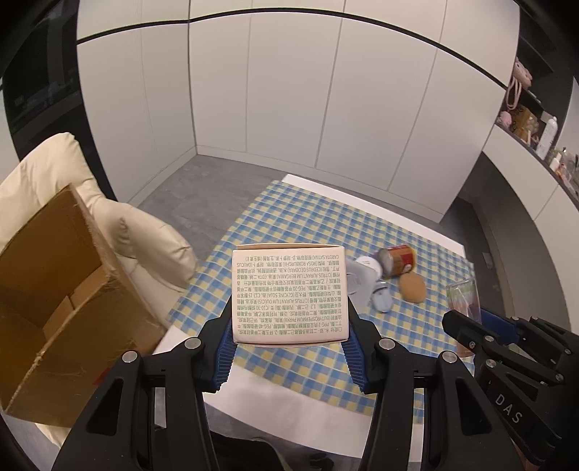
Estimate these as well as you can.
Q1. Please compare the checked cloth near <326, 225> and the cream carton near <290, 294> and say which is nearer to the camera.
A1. cream carton

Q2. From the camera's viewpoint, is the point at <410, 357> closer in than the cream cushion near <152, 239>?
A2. Yes.

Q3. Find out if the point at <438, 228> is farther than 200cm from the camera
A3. No.

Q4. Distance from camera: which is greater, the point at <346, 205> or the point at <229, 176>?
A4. point at <229, 176>

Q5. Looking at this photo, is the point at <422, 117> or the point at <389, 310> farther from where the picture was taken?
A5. point at <422, 117>

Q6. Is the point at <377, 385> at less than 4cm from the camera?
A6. No.

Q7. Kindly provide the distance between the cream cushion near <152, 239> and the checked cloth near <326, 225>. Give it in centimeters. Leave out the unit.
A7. 34.1

